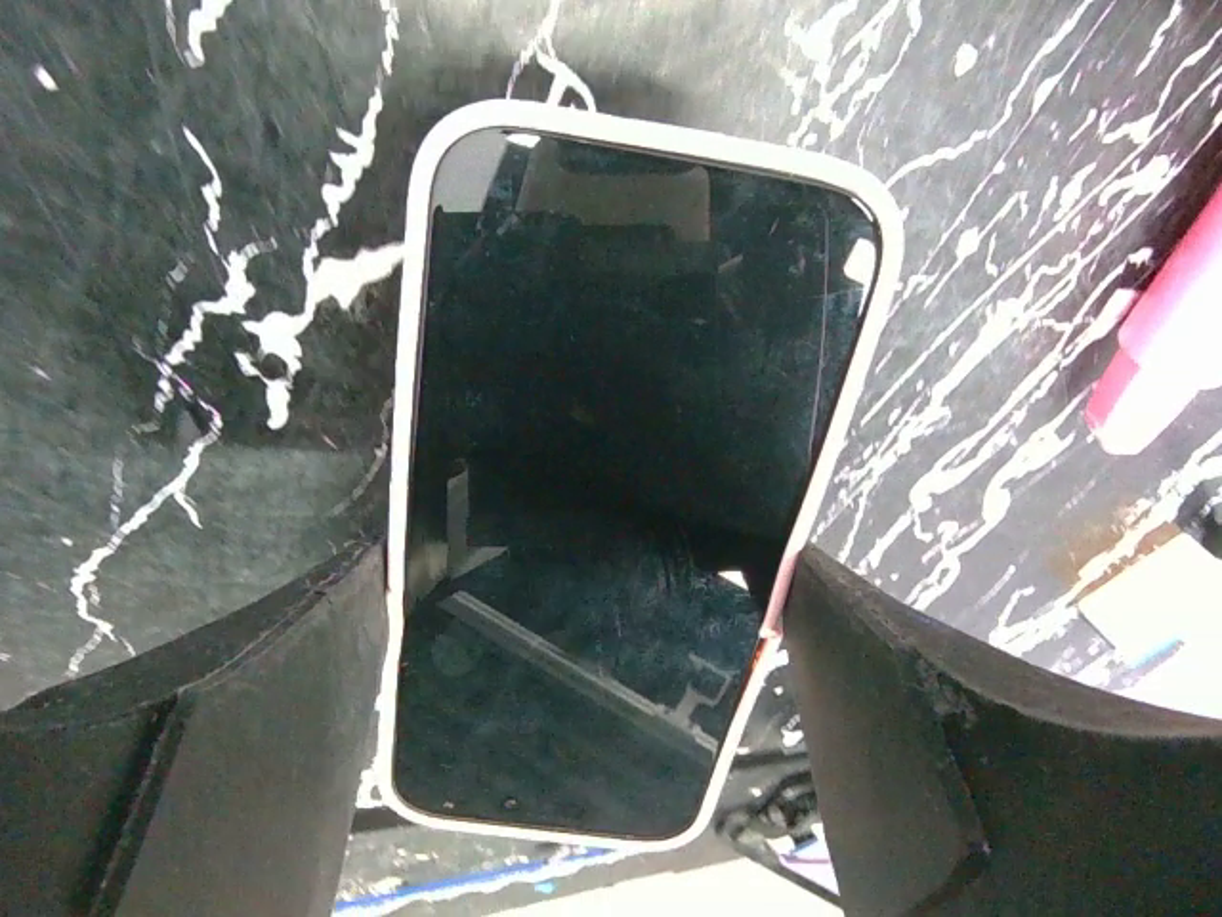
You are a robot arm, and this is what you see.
Estimate the phone's real width, not how big it looks in the image. I need it in meters. Leave out the unit.
0.074
What distance is the phone from the camera at? I need it in meters. Leave out the unit.
0.115
